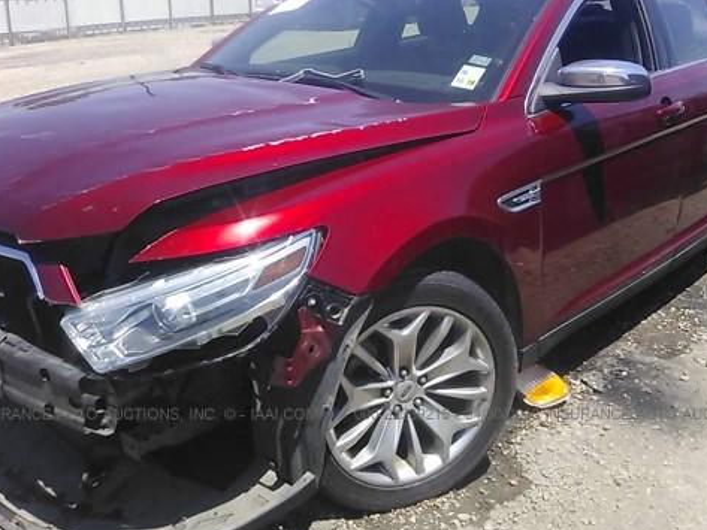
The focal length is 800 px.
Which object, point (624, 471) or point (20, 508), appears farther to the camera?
point (624, 471)

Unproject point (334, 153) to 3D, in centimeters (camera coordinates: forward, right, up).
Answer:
(239, -6, 34)

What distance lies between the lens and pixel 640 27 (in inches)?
147

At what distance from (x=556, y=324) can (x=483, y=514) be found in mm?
832

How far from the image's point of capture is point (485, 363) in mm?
2775

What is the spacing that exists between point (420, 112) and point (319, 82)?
618 mm

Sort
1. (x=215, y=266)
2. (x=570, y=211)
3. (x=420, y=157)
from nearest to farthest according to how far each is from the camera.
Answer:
(x=215, y=266) < (x=420, y=157) < (x=570, y=211)

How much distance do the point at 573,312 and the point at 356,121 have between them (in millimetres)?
1309

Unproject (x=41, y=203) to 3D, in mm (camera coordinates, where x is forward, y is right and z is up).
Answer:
(2144, -841, 165)

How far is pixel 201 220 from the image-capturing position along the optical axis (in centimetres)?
216

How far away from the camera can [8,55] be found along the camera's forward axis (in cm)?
1923

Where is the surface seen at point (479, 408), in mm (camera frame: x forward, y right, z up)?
(2817, 437, -499)

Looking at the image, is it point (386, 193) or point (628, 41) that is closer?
point (386, 193)

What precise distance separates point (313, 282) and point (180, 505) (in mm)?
766

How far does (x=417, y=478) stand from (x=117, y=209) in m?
1.34

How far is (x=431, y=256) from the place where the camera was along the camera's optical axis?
8.51 feet

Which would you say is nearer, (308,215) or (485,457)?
(308,215)

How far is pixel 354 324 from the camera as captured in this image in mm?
2289

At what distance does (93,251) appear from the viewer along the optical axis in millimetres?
2128

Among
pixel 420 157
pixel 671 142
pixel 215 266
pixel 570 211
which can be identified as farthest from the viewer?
pixel 671 142

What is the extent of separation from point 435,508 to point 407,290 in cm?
83

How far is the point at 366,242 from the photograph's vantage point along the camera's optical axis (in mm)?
2303

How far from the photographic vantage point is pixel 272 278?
6.98 feet
